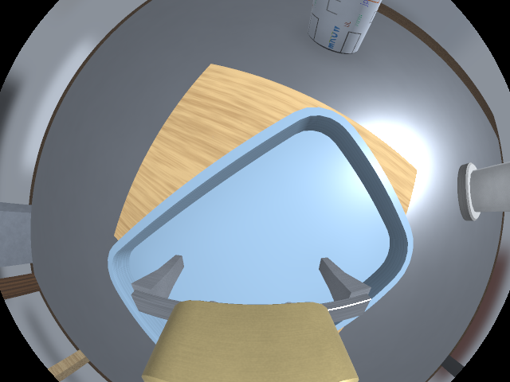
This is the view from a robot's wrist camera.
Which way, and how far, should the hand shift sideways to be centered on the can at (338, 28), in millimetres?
Right: 95 millimetres.

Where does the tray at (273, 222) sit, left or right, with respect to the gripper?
Right.

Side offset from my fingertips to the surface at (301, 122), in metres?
Right: 0.038 metres.

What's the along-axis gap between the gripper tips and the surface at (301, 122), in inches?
Approx. 0.7 inches.

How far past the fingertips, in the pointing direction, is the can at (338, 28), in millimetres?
Approx. 30 millimetres.

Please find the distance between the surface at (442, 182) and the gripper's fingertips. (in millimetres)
Approx. 254 millimetres.

